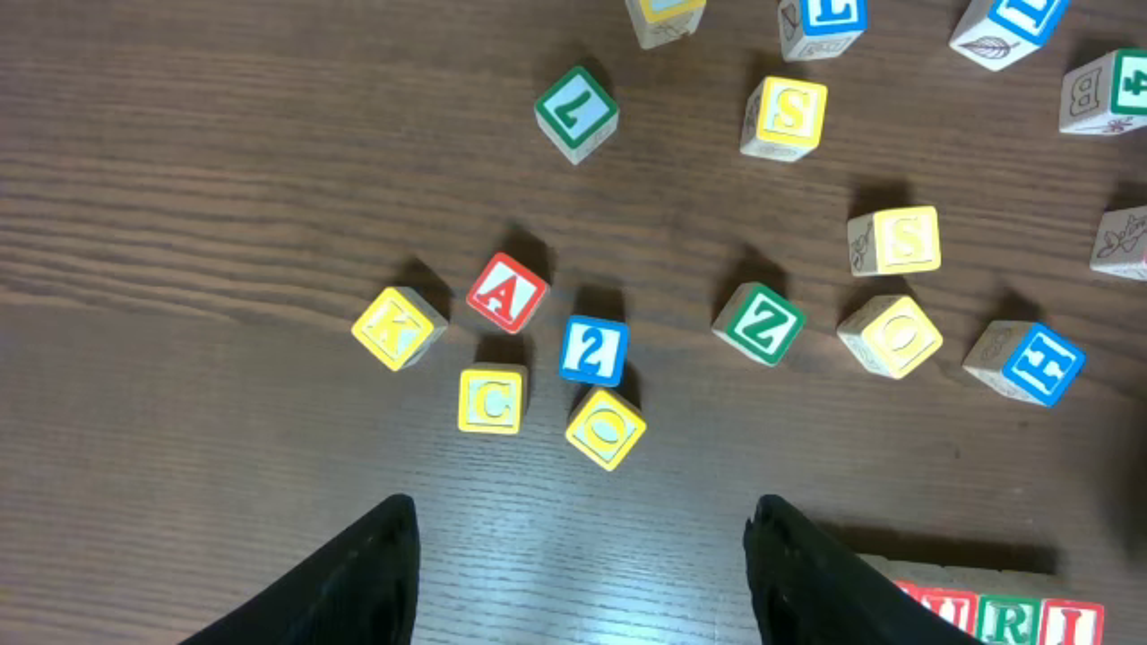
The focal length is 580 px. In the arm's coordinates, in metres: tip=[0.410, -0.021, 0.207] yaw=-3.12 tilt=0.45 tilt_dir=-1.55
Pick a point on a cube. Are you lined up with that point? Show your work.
Cube: at (506, 292)
Going straight down, the gripper lands at: (576, 383)
Gap right in the picture ≈ -0.033 m
Gap up in the picture ≈ 0.047 m
Picture right, in the arm's axes = (cos(yaw), sin(yaw)) = (cos(-3.12), sin(-3.12)) = (-1.000, -0.022)
Picture up, in the arm's axes = (-sin(yaw), cos(yaw)) = (0.022, -1.000)
Move = gap right · picture right + gap up · picture up = -0.033 · (-1.000, -0.022) + 0.047 · (0.022, -1.000) = (0.034, -0.046) m
Target = tip + move = (0.410, -0.021) + (0.034, -0.046) = (0.444, -0.067) m
Length of the move = √(0.034² + (-0.046)²) = 0.057 m
Lined up (within 0.02 m)? 0.057 ≥ 0.02, so no
